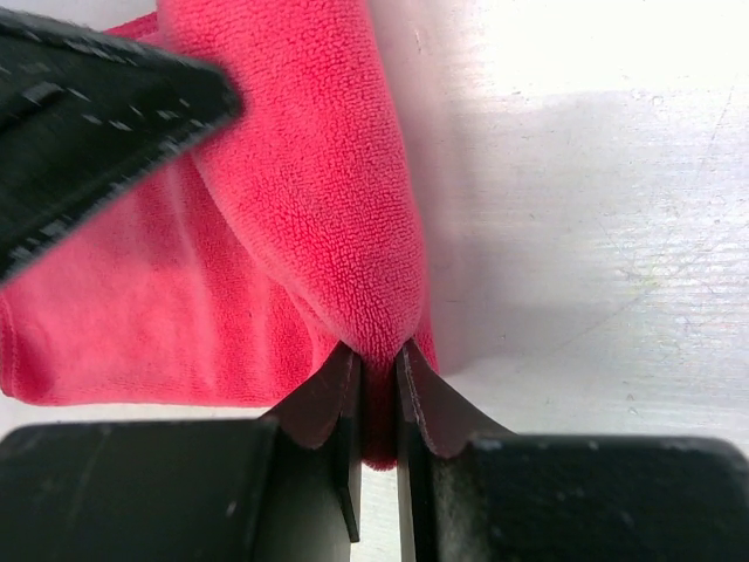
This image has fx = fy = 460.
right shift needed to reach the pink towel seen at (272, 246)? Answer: No
